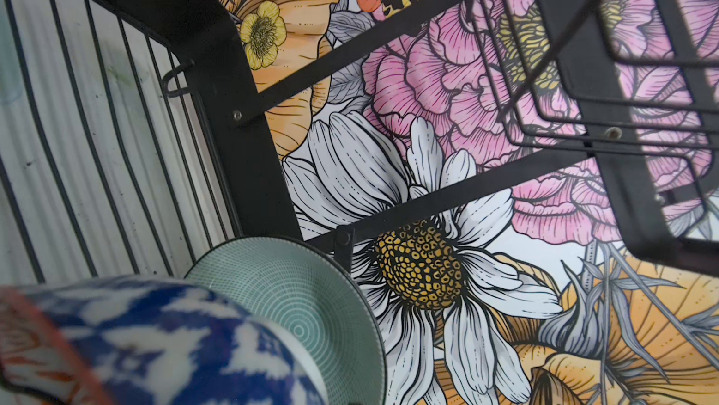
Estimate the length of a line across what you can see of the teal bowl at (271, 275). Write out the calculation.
True size ~ 9.2 cm
Edge pixels: (230, 240), (383, 394)
Apparent size = sqrt((383 - 230)**2 + (394 - 240)**2) = 217 px
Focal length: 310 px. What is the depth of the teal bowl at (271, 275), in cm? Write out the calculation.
Distance = focal length * true size / apparent size = 310 * 9.2 / 217 = 13.1 cm
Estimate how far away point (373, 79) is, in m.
0.316
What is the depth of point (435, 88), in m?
0.300
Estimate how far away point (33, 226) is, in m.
0.126
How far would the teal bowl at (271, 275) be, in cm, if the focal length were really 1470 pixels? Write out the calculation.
Distance = focal length * true size / apparent size = 1470 * 9.2 / 217 = 62.3 cm
